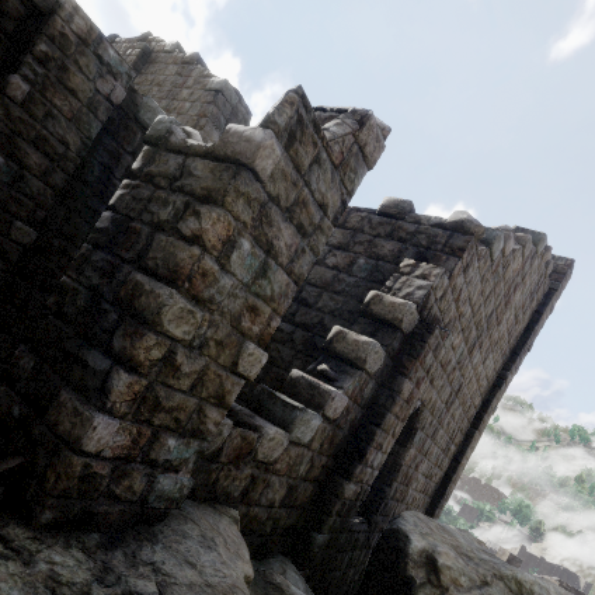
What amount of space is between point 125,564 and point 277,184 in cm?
304

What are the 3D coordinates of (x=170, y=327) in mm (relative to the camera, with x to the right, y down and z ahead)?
(-904, 223, 3139)

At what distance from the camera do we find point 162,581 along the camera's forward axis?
9.55 feet

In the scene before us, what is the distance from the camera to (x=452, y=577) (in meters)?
6.82

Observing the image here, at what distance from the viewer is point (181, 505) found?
4196 mm

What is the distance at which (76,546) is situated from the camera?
2852 mm

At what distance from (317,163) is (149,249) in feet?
5.13

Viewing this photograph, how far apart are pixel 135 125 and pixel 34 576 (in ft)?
24.8

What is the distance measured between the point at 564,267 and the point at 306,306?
1181 cm

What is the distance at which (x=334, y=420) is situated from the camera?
21.7ft

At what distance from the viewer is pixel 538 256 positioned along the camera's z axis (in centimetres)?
1368

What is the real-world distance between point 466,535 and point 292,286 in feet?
24.7

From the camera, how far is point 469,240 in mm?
8640

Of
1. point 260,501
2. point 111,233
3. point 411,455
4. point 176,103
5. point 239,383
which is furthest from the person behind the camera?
point 176,103

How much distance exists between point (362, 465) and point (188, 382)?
16.0 ft

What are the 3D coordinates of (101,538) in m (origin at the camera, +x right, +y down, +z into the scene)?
(-1.47, 1.81, 3.10)

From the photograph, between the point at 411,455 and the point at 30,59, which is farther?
the point at 411,455

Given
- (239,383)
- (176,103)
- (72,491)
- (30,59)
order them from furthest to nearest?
1. (176,103)
2. (30,59)
3. (239,383)
4. (72,491)

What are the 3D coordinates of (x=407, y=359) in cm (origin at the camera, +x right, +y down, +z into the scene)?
(187, 110, 773)

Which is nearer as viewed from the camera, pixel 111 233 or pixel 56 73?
pixel 111 233

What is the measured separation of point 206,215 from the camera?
3.30 meters

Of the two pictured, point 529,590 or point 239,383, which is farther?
point 529,590

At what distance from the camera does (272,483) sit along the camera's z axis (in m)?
5.79
